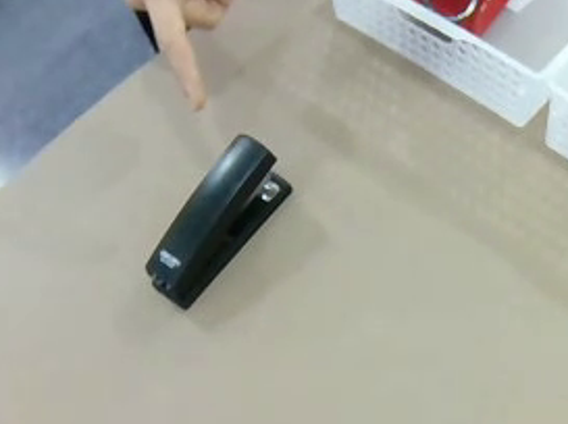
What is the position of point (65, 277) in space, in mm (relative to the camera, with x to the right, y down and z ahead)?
(-162, 45, 542)

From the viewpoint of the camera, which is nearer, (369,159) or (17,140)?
(369,159)

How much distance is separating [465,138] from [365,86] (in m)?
0.09

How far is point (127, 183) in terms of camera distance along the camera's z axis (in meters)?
0.58

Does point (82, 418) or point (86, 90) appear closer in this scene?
point (82, 418)

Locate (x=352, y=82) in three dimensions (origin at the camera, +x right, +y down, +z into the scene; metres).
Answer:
(0.054, -0.106, 0.606)

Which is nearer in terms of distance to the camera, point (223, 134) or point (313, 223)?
point (313, 223)

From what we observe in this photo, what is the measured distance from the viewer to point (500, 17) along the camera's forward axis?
62.8 cm

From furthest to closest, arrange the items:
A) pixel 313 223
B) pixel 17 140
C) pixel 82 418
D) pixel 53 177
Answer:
pixel 17 140
pixel 53 177
pixel 313 223
pixel 82 418

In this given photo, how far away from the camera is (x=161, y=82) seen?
630 mm

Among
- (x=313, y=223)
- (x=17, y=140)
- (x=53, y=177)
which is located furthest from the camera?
(x=17, y=140)

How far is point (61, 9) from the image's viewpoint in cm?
209.0

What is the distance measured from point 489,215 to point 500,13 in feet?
0.67

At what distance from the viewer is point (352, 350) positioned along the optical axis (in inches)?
19.16

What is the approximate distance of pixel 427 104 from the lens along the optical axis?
1.924 feet

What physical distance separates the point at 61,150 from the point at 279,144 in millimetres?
181

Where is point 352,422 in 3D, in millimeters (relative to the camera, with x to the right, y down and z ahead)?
(42, 132, 461)

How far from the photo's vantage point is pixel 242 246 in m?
0.54

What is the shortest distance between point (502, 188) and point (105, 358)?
0.31 metres

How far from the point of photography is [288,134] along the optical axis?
23.03 inches

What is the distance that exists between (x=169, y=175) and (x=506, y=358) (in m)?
0.28

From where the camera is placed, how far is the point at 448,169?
1.813ft

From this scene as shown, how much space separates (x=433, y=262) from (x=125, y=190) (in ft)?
0.78
